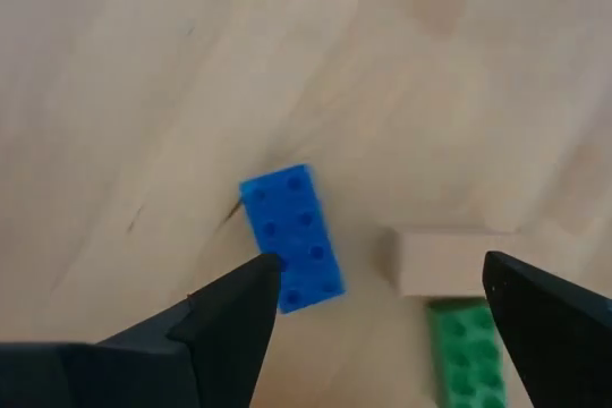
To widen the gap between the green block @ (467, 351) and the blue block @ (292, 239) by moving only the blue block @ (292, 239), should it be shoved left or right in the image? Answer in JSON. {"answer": "left"}
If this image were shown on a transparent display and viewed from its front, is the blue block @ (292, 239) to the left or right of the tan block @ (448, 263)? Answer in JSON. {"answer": "left"}
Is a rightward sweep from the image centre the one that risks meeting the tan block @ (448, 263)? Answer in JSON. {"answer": "yes"}
